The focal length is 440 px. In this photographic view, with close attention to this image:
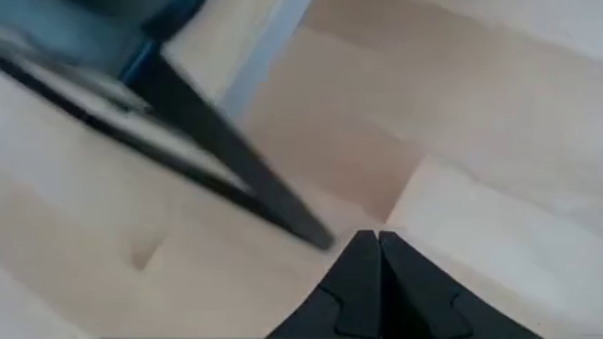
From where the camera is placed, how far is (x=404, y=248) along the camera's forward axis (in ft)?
0.300

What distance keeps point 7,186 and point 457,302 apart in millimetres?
343

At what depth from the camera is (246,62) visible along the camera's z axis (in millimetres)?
131

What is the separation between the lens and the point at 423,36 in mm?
274

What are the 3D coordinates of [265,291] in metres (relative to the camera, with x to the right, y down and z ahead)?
(-0.019, 0.068, 0.248)

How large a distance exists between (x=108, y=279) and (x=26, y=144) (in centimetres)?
12.8

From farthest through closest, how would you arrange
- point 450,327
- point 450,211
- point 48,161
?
1. point 48,161
2. point 450,211
3. point 450,327

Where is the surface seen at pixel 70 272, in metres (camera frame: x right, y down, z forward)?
(-0.143, 0.064, 0.286)

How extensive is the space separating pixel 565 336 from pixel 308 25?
0.776ft

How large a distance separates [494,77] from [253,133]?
150mm

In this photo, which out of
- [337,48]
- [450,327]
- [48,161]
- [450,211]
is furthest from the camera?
[48,161]

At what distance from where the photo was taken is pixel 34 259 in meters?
0.297

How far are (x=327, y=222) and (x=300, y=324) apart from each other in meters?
0.190

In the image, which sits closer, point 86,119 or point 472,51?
point 472,51

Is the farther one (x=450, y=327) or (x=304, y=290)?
(x=304, y=290)

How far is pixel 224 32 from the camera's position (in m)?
0.131

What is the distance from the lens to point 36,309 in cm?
28.4

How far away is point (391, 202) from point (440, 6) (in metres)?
0.133

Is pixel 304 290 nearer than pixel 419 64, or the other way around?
pixel 304 290

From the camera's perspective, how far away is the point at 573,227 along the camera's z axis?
0.213 m

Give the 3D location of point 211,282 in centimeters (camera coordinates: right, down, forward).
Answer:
(-5.1, 6.5, 25.8)

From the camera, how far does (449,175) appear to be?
240 millimetres

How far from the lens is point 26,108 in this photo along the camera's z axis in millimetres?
344
